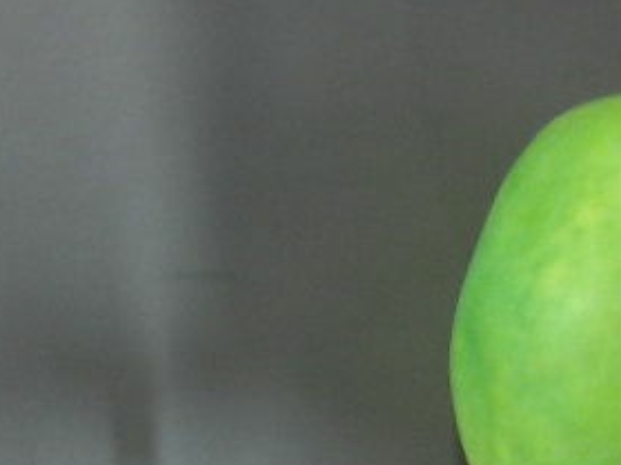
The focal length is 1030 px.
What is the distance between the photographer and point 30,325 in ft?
0.639

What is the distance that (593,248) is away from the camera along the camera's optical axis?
0.508 ft

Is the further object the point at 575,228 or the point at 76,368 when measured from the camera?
the point at 76,368

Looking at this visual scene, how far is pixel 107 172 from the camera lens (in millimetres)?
194

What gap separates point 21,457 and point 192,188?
2.41 inches

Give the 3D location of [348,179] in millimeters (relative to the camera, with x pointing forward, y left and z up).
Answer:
(197, -7, 10)

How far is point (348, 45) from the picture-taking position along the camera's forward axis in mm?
195

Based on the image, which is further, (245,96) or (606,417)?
(245,96)

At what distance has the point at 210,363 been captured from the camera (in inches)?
7.76

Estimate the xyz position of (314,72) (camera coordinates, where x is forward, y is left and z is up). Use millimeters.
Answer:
(195, -1, 30)

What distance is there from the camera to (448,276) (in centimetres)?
19.9

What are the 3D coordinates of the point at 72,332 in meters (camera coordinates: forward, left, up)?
(0.195, 0.045, -0.019)

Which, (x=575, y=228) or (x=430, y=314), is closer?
(x=575, y=228)

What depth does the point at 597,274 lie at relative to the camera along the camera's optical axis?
154 millimetres

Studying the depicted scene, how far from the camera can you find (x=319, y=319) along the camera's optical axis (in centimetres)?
19.8

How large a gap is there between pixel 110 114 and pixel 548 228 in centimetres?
8.4

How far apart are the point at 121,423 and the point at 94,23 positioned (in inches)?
2.98

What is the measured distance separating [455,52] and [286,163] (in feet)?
0.126

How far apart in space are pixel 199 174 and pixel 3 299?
0.044 metres

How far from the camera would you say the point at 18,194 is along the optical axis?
0.634 ft

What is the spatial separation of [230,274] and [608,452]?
7.8cm
